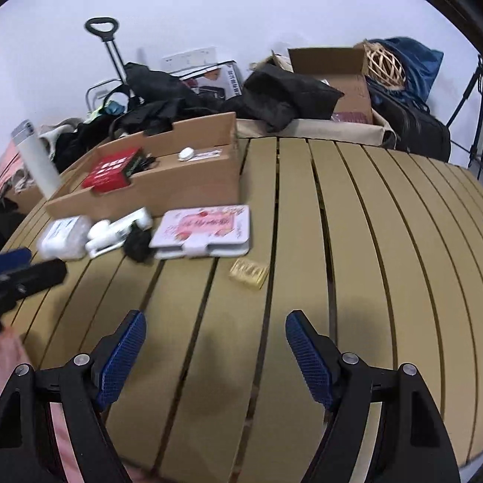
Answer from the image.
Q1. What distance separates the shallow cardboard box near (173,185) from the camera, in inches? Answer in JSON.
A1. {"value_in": 10.1}

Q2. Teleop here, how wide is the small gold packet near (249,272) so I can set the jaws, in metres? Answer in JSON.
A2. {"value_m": 0.021}

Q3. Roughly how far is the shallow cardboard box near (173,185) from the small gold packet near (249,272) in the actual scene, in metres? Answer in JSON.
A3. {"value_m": 0.135}

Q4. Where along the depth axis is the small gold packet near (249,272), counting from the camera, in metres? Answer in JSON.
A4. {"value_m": 0.205}

